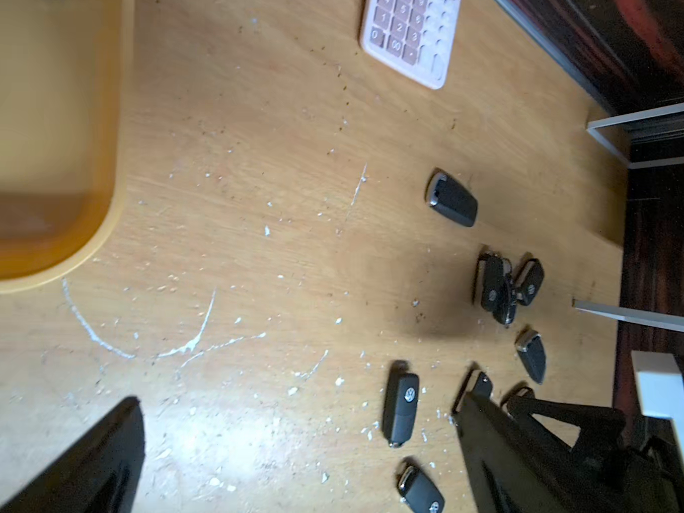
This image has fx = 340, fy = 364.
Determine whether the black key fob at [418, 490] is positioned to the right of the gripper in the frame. Yes
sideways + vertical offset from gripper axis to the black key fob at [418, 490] 12.6 cm to the right and 30.9 cm down
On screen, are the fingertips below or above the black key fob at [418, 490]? Above
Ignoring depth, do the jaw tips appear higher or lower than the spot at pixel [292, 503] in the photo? Higher
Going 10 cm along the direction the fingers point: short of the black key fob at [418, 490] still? Yes
